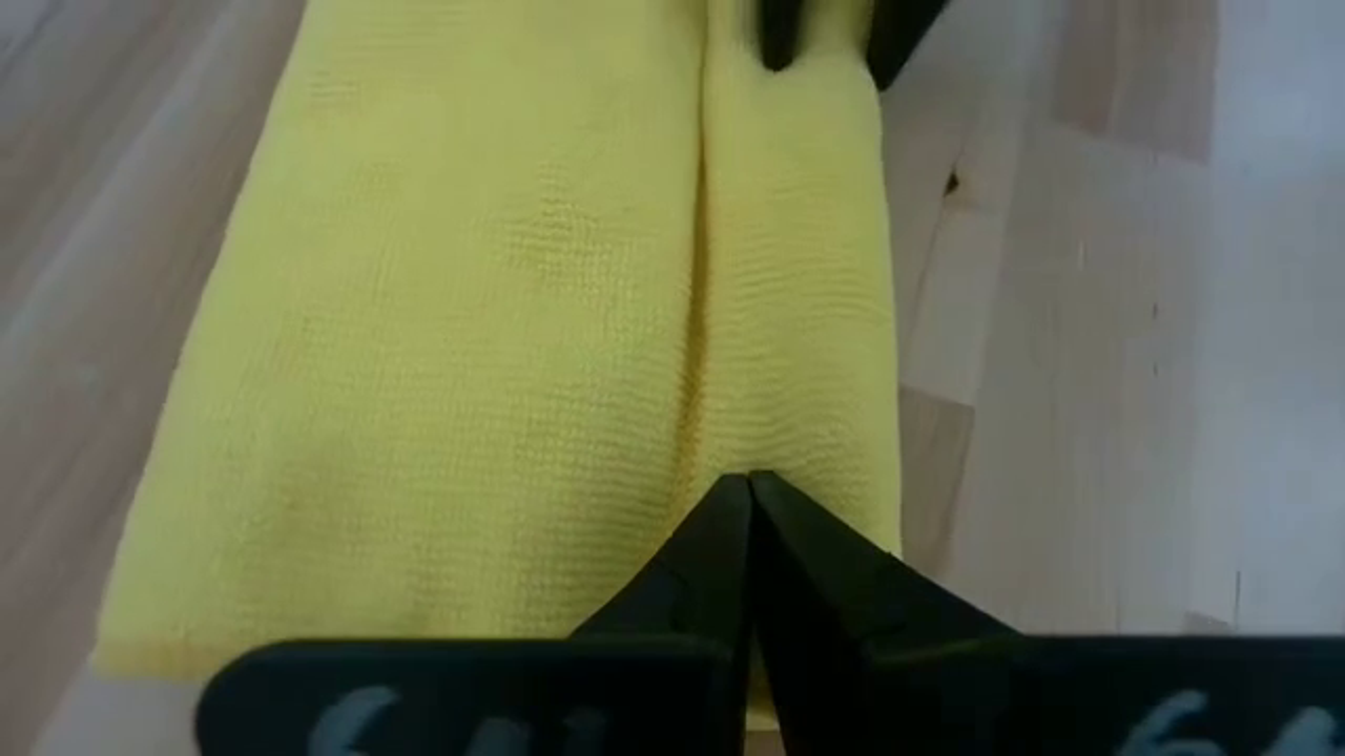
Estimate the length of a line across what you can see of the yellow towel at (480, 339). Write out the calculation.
Physical span ≈ 11.8 cm
Endpoints: (190, 339), (892, 339)
Span in pixels = 892 - 190 = 702 px
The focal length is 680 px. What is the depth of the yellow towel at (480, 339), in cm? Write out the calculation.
Depth = focal length * physical span / span in pixels = 680 * 11.8 / 702 = 11.4 cm
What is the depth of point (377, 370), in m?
0.112
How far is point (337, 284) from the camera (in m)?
0.117
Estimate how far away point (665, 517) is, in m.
0.110
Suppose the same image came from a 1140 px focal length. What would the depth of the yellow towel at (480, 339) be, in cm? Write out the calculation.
Depth = focal length * physical span / span in pixels = 1140 * 11.8 / 702 = 19.2 cm
